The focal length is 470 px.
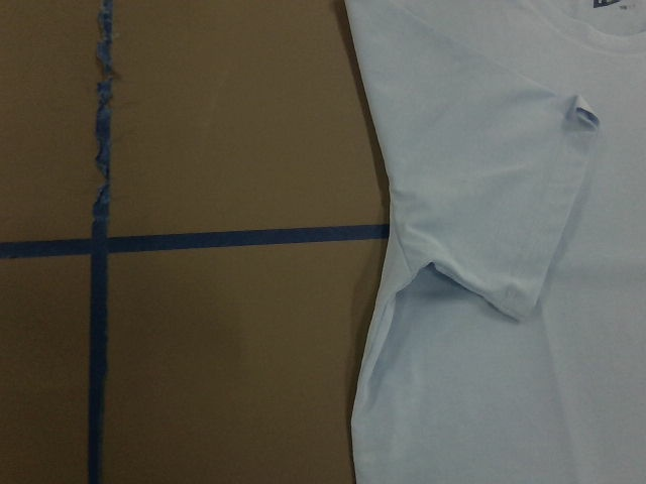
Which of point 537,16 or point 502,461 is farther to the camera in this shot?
point 537,16

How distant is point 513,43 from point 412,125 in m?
0.118

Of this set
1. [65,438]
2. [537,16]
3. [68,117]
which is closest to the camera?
[65,438]

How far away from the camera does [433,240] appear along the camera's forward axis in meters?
0.303

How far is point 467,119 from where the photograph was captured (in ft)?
1.125

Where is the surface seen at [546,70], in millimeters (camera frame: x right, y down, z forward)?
(174, -137, 365)

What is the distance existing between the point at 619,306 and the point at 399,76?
22.2 centimetres

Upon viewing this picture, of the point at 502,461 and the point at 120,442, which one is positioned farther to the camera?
the point at 502,461

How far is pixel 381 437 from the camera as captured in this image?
27.4 cm

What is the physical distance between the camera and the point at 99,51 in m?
0.316

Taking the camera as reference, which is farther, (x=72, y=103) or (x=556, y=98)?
(x=556, y=98)

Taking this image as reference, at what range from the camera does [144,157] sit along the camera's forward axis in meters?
0.301

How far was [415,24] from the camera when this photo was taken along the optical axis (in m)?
0.360

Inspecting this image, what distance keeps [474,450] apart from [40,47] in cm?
37.8

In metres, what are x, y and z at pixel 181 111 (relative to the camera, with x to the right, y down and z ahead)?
(-0.095, -0.089, 0.313)

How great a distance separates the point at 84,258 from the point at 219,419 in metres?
0.124

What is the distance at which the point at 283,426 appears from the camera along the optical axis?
27.0cm

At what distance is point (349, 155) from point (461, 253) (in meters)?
0.100

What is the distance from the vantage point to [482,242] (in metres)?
0.315

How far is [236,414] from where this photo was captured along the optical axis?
0.268m

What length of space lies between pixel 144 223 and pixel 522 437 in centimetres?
26.6

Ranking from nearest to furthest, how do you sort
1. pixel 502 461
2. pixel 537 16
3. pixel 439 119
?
pixel 502 461
pixel 439 119
pixel 537 16

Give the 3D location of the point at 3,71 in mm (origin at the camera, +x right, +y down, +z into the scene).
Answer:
(-208, -113, 303)
